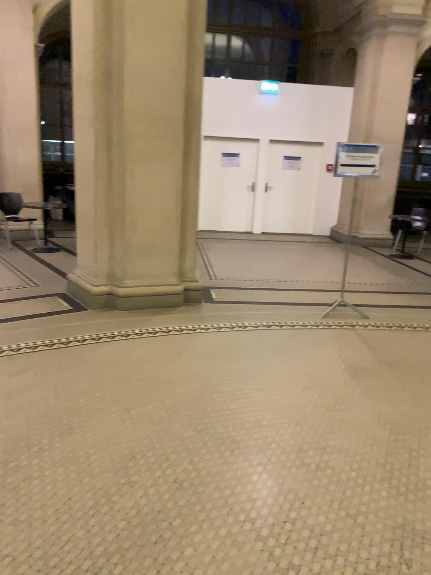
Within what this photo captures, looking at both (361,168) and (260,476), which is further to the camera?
(361,168)

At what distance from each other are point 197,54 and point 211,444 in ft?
12.0

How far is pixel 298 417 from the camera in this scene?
291 centimetres

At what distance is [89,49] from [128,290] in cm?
227

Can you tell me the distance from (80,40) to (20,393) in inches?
124

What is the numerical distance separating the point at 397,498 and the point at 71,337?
2751mm

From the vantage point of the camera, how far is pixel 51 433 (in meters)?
2.61

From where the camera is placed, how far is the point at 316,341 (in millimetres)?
4207

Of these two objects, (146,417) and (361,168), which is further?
(361,168)

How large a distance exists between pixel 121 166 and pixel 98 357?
76.6 inches

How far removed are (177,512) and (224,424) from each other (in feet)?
2.51

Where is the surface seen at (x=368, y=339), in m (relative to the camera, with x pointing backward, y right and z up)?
(-4.35, 1.41, -0.53)

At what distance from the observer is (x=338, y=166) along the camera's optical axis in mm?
4766

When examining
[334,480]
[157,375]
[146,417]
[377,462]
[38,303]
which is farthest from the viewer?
[38,303]

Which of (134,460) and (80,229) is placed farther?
(80,229)

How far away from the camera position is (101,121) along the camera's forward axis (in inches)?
178

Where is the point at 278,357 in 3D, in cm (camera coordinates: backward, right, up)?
(-382, 51, -61)

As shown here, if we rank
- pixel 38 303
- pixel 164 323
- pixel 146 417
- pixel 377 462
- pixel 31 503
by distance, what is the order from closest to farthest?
1. pixel 31 503
2. pixel 377 462
3. pixel 146 417
4. pixel 164 323
5. pixel 38 303

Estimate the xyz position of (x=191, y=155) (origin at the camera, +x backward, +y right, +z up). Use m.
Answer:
(-4.89, -0.25, 1.30)

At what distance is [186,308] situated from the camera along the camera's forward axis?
4.89 m

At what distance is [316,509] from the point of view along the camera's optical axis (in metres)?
2.13

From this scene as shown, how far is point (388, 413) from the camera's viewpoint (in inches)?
119

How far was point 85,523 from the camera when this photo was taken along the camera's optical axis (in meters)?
1.99
